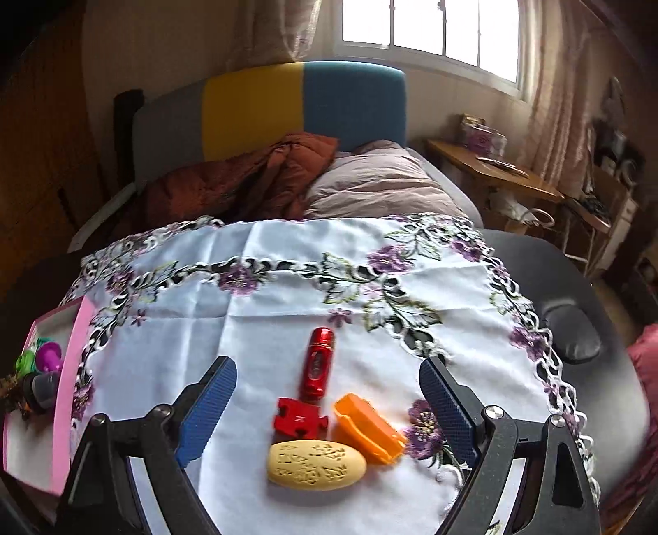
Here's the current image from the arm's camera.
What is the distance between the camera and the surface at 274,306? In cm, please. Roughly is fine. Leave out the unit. 29
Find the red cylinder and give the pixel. 316,364
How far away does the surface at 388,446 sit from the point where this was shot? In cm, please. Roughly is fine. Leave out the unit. 16
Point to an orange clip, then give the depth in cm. 367,430, 17 cm
